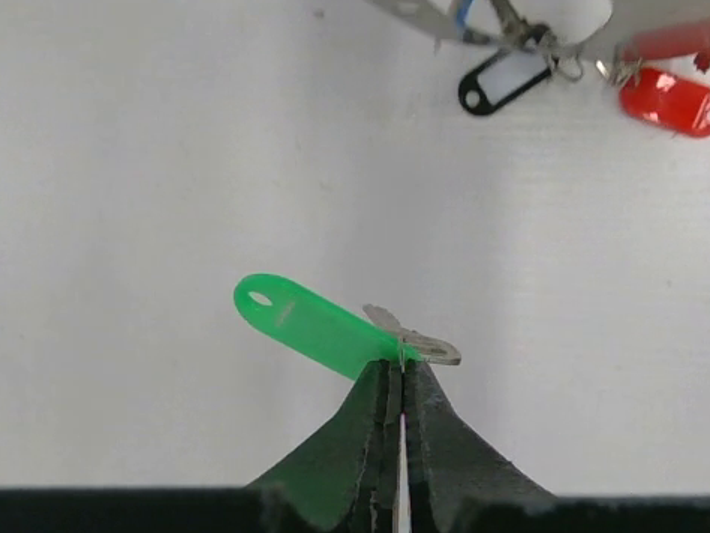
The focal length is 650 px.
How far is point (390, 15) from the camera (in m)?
0.291
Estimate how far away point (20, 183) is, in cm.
32.4
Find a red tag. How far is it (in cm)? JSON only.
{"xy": [665, 99], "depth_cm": 28.4}
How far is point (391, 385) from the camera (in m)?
0.124
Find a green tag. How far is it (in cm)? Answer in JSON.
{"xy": [334, 336], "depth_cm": 14.6}
